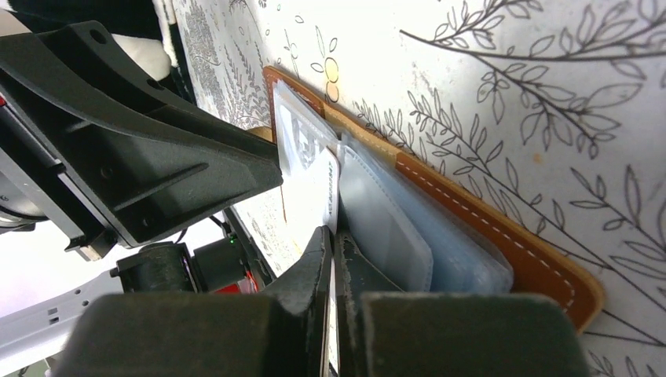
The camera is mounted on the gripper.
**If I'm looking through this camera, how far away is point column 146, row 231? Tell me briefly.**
From the lens, point column 146, row 231 is about 0.170 m away.

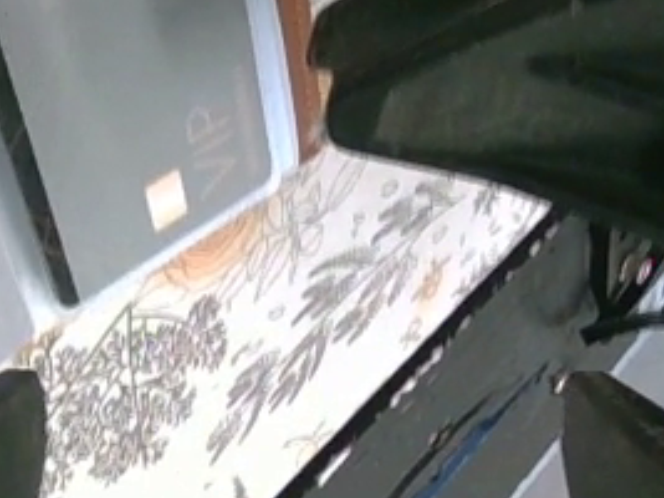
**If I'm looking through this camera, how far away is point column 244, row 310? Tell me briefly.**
From the lens, point column 244, row 310 is about 0.263 m away.

